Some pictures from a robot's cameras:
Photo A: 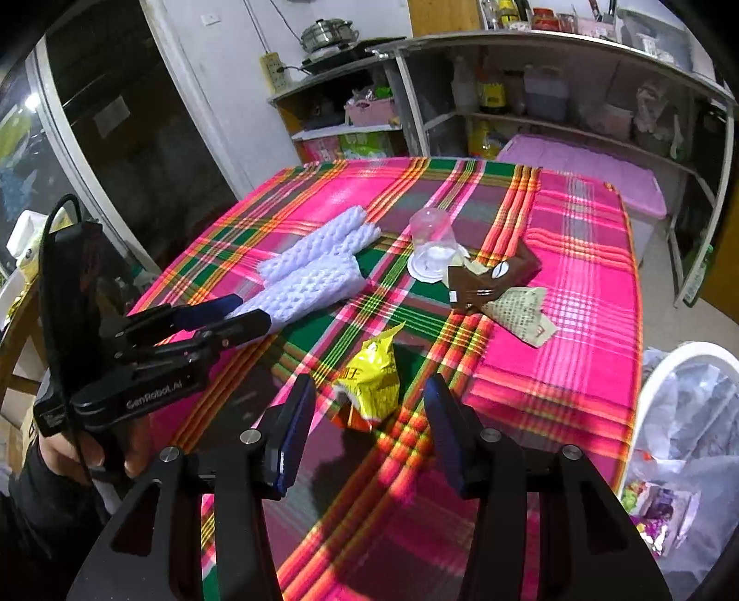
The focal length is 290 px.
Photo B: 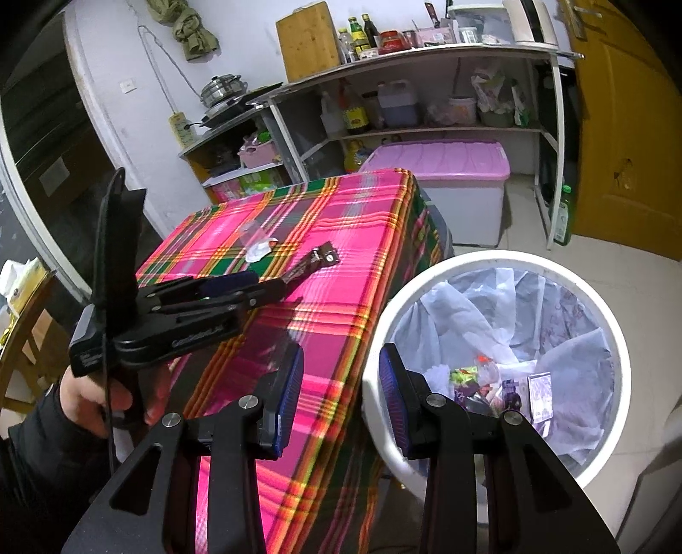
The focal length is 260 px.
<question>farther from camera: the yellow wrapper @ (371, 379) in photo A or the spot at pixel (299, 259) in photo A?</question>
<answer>The spot at pixel (299, 259) in photo A.</answer>
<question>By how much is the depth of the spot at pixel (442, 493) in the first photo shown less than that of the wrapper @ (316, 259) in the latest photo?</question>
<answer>0.146 m.</answer>
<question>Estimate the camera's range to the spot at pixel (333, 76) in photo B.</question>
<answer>0.712 m.</answer>
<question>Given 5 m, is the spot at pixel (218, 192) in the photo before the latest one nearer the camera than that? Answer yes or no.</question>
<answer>Yes.</answer>
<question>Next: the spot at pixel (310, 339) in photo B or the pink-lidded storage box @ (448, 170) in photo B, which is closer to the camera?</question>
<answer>The spot at pixel (310, 339) in photo B.</answer>
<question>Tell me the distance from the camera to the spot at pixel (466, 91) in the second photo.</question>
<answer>0.812 m.</answer>
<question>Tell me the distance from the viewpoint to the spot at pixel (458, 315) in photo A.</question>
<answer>0.176 m.</answer>
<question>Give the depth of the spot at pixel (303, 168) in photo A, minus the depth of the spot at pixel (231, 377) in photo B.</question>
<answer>0.275 m.</answer>
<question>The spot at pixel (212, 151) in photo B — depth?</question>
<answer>1.245 m.</answer>
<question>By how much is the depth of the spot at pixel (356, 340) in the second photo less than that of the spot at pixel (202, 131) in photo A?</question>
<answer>0.789 m.</answer>
